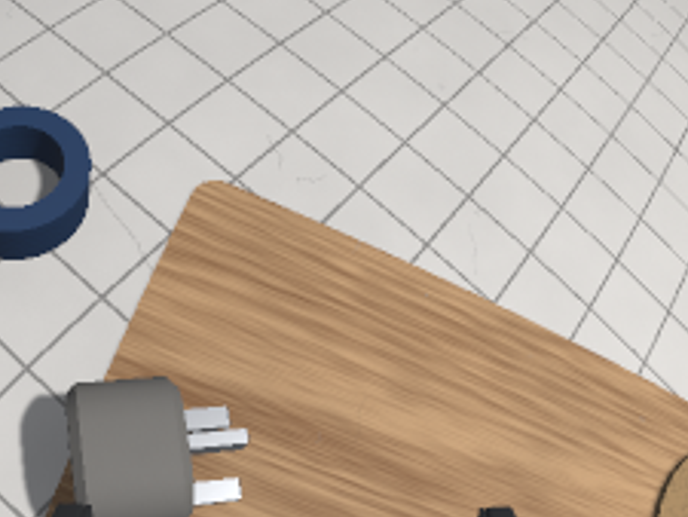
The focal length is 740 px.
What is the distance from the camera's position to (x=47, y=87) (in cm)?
26.0

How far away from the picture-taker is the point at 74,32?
27.7cm

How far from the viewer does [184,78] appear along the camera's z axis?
282mm

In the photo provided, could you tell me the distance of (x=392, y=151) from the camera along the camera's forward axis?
0.979 feet

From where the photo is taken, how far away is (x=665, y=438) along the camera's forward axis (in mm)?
279

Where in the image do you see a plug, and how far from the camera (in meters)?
(145, 454), 0.176 meters

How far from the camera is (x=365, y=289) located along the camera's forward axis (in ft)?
0.861
